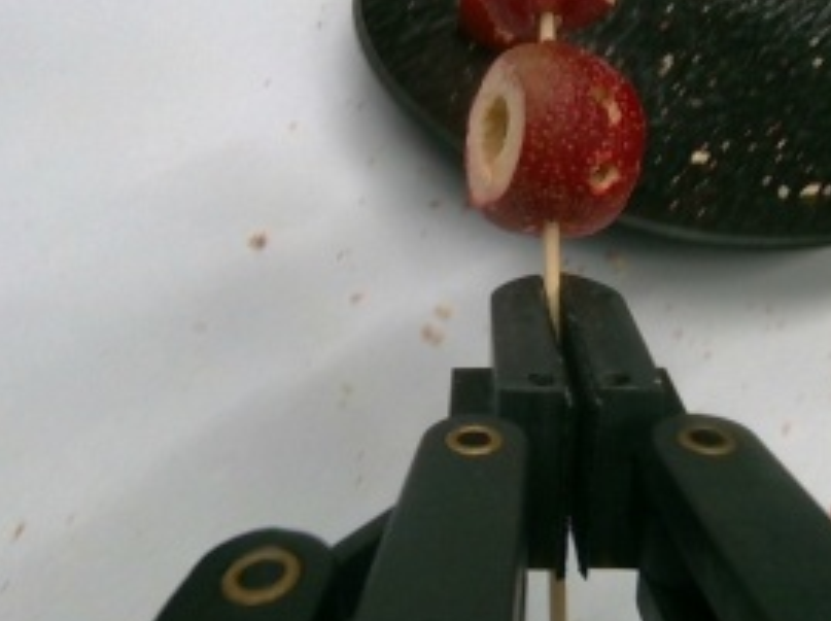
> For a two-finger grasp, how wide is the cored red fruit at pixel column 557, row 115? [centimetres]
around 2.3 centimetres
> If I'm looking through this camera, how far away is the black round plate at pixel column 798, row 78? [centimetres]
around 23.9 centimetres
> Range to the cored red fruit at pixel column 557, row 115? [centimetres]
around 8.1 centimetres
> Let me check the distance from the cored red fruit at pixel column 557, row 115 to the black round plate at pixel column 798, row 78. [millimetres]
around 197 millimetres
